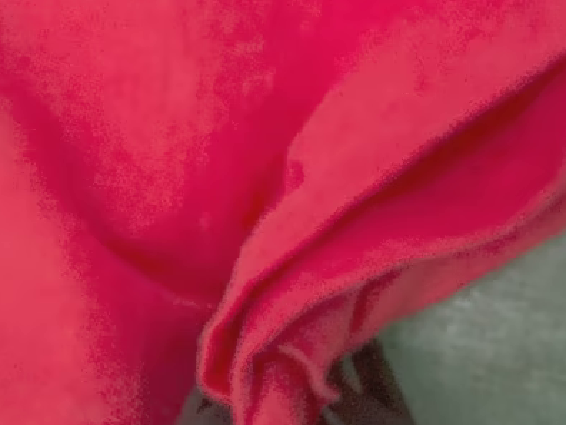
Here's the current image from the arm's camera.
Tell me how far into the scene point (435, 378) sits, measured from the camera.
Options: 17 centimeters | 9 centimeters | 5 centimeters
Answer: 9 centimeters
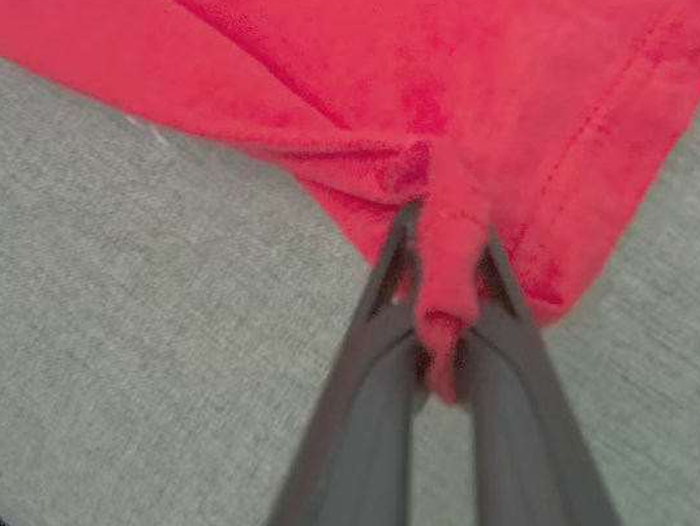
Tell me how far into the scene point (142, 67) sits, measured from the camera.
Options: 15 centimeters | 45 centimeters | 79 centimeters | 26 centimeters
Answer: 15 centimeters
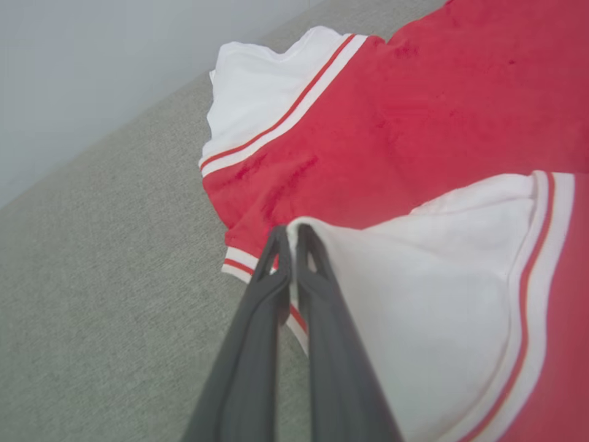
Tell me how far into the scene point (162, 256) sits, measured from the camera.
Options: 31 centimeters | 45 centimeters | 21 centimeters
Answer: 21 centimeters
